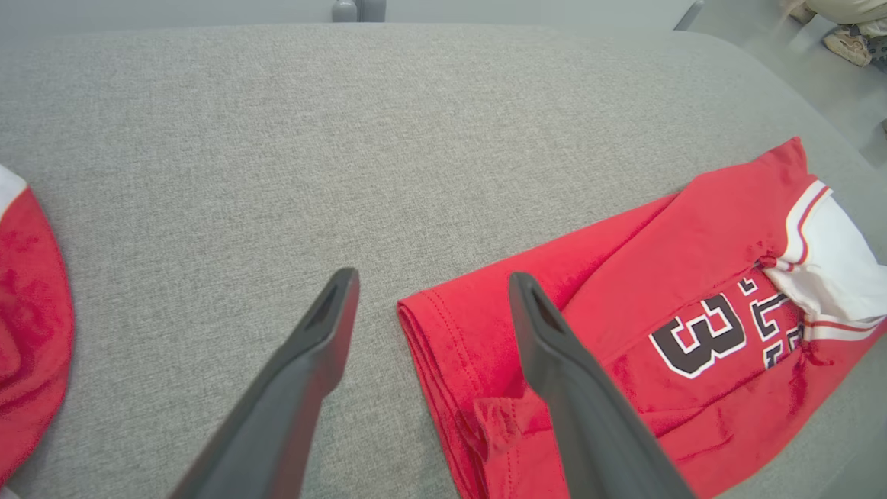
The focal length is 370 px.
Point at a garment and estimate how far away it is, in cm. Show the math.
Location: (725, 353)
Edges: (612, 217), (725, 489)
Size in pixels = √((725 − 612)² + (489 − 217)²) = 295 px
True size ≈ 16.2 cm
Depth = focal length × true size / size in pixels = 370 × 16.2 / 295 = 20.3 cm
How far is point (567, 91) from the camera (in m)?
0.322
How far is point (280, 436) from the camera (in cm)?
6.4
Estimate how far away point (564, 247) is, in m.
0.228
